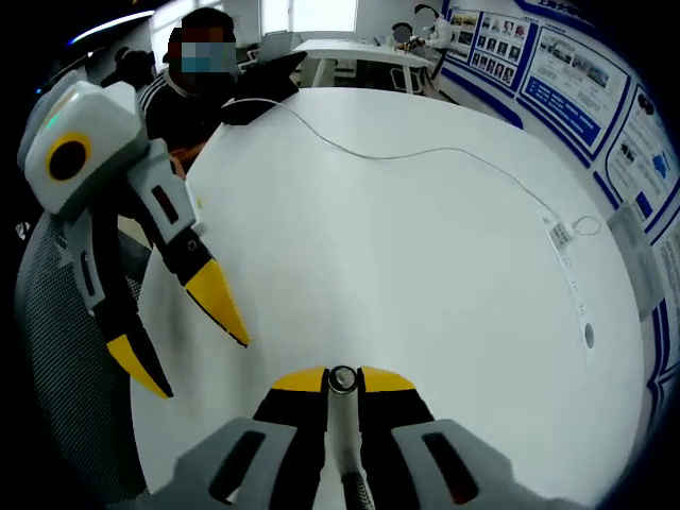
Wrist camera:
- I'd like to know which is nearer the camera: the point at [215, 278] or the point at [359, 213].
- The point at [215, 278].
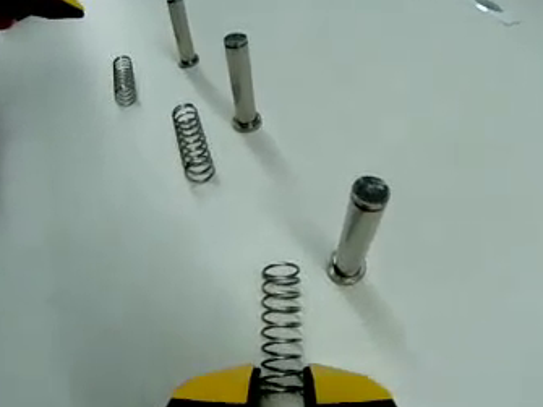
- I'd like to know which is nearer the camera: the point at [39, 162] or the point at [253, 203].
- The point at [253, 203].
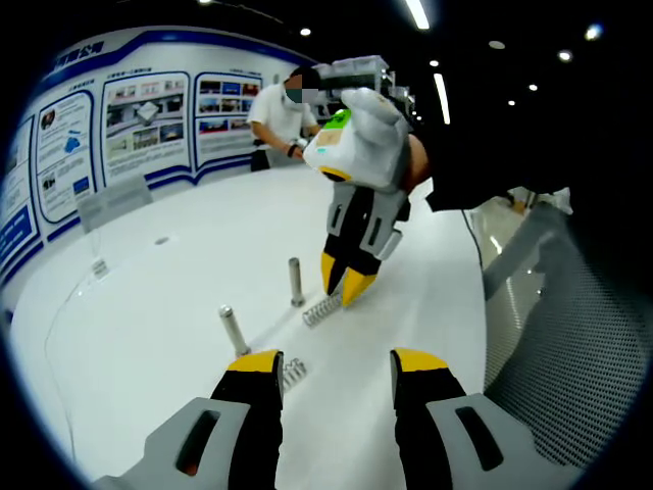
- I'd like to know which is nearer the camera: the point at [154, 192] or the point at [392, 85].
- The point at [154, 192].
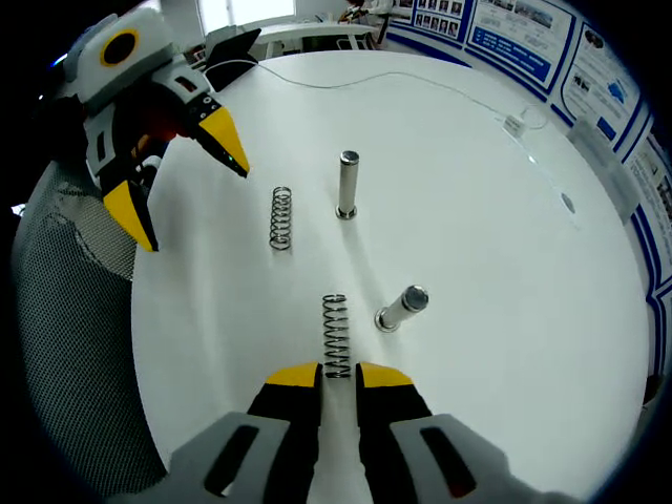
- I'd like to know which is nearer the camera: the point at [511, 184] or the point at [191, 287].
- The point at [191, 287].
